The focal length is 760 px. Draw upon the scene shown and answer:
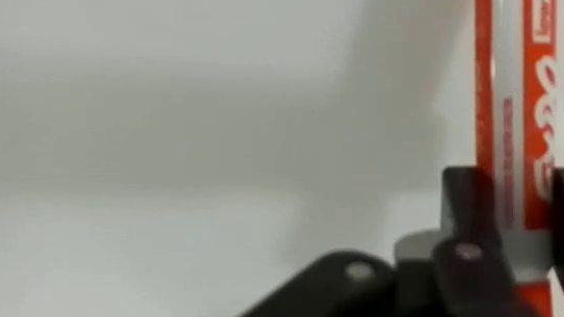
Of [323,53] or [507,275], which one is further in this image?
[323,53]

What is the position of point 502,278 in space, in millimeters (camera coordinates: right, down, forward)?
(35, 19, 117)

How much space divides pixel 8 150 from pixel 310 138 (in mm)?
79

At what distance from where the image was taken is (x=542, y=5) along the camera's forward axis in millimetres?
154

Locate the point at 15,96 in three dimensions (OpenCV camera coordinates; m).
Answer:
(-0.067, -0.016, 0.203)

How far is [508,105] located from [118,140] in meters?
0.103

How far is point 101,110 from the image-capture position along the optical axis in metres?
0.203

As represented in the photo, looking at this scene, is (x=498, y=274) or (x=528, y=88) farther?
(x=528, y=88)

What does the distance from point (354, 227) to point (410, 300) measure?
87 mm

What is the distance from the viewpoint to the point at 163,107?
0.201 meters

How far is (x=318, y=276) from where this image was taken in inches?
4.69

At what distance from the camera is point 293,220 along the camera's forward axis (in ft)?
0.688

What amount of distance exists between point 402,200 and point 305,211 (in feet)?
0.087

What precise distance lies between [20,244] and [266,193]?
70 millimetres

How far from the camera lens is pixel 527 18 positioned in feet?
0.506

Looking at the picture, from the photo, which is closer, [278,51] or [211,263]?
[278,51]

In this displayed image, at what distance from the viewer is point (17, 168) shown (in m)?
0.212

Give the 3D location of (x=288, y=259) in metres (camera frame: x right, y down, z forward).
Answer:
(0.002, 0.028, 0.215)

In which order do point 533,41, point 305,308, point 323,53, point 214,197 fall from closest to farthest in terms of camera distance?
point 305,308
point 533,41
point 323,53
point 214,197

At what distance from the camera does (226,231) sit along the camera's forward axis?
0.700ft

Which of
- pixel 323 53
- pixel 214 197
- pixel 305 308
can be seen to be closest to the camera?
pixel 305 308

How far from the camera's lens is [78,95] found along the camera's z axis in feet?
0.662

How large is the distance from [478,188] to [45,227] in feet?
0.407
